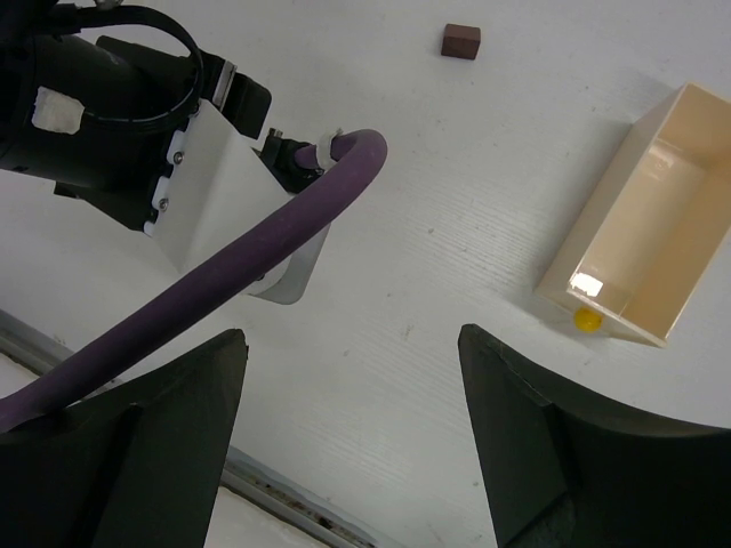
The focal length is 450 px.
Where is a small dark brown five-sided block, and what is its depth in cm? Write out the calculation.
Pixel: (460, 42)
Endpoints: (443, 38), (479, 44)
Size in the image = √((479 - 443)² + (44 - 38)²) = 36 px
Physical size ≈ 2.9 cm
Depth = focal length · physical size / size in the image = 450 · 2.9 / 36 = 36.2 cm
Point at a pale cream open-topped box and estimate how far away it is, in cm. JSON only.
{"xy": [645, 236], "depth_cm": 36.1}
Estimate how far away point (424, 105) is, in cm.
38.0
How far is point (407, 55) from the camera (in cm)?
38.3
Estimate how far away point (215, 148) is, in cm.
15.2
